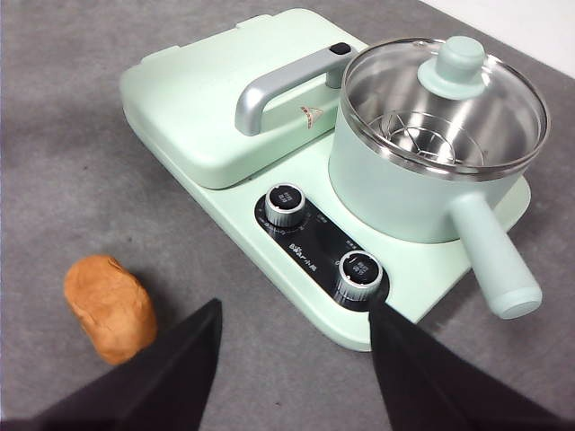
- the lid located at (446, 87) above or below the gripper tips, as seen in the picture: Above
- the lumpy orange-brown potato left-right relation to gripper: Left
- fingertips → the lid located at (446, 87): 22.9 cm
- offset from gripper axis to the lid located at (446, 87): Right 10.6 cm and up 5.2 cm
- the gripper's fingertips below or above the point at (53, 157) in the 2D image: Below
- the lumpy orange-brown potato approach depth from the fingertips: 15.0 cm
